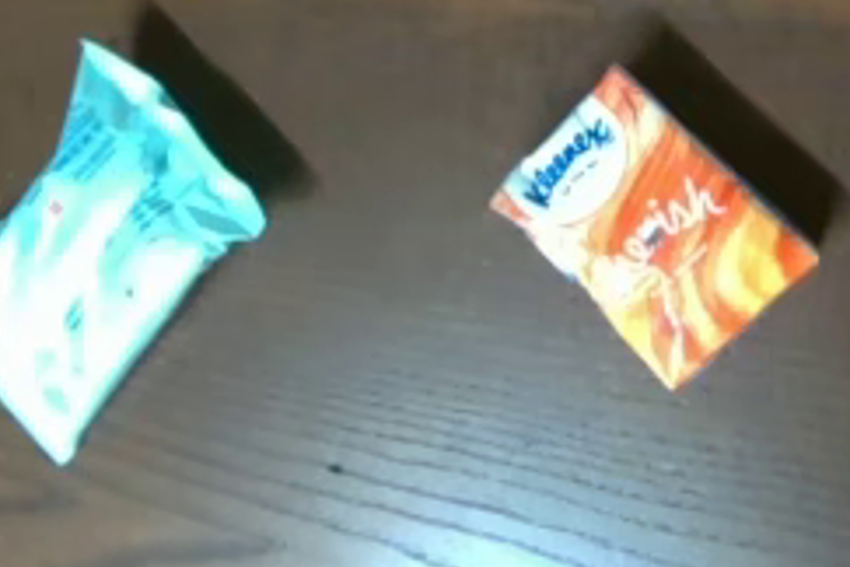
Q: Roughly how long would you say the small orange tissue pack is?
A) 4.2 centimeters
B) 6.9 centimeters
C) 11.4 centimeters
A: B
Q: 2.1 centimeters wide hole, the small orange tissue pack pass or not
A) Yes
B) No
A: B
